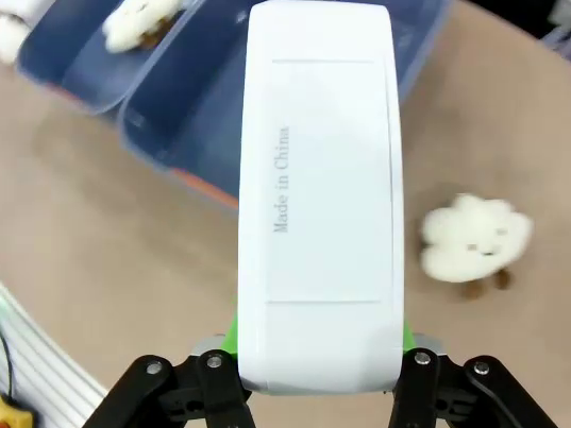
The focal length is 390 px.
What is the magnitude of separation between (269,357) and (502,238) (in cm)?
25.8

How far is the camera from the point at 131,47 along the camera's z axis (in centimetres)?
38.3

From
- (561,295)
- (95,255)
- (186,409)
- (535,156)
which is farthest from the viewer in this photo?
(95,255)

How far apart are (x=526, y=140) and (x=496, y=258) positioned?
148mm

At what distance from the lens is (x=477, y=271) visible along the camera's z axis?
0.290m

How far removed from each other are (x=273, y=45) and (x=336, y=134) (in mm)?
36

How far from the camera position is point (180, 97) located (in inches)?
13.90

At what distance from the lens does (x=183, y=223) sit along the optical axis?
367 millimetres

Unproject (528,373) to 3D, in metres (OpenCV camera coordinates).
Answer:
(0.232, 0.156, 0.295)

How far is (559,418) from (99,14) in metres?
0.713

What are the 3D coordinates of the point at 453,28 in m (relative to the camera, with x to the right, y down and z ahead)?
(0.190, -0.214, 0.375)

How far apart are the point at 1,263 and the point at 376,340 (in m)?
0.482

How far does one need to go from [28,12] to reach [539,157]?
66.2 centimetres

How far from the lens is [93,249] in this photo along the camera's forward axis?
376mm

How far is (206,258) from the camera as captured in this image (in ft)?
1.173

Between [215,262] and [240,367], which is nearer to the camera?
[240,367]

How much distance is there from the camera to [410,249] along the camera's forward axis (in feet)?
1.099

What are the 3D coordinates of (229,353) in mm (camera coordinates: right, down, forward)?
(-17, 42, 111)

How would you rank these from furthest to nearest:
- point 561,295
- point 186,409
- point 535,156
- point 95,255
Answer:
point 95,255 → point 535,156 → point 561,295 → point 186,409

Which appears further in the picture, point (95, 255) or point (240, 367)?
point (95, 255)

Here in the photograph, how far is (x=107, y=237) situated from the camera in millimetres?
376

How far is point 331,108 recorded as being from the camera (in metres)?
0.112
